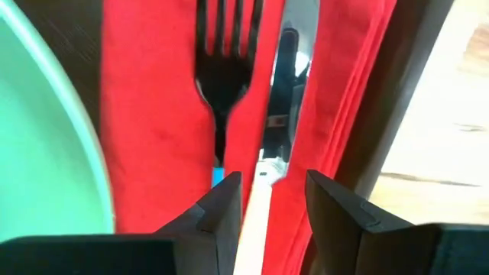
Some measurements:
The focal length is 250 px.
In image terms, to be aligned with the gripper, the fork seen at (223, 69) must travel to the right.
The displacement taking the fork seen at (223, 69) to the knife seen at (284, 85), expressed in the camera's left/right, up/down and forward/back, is 2.9 cm to the right, 0.6 cm down and 0.5 cm forward.
